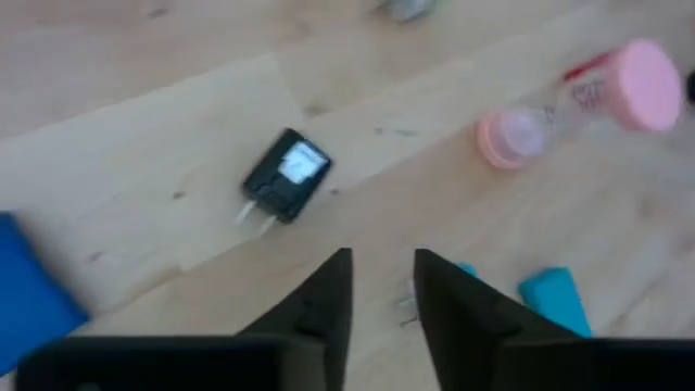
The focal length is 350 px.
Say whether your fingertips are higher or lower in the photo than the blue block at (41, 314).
Higher

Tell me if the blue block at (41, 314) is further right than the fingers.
No

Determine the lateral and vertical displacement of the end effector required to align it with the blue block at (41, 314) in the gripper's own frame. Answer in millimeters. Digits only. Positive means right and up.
[-137, -38]

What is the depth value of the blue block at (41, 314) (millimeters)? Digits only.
143

